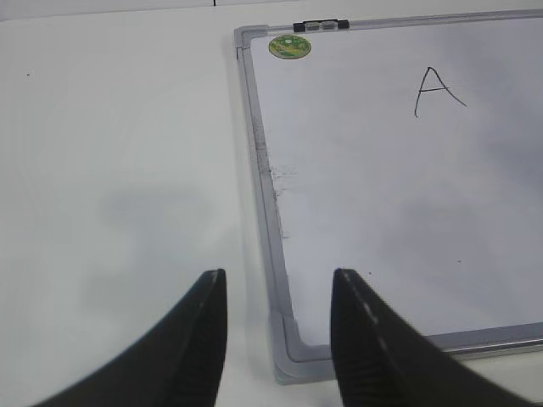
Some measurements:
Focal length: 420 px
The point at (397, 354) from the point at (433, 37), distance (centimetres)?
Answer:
55.6 cm
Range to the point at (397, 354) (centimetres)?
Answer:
7.6 cm
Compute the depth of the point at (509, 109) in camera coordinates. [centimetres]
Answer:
45.9 cm
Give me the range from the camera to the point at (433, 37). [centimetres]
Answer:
54.8 cm
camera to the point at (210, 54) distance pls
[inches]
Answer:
20.8 in
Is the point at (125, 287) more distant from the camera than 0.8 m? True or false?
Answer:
false
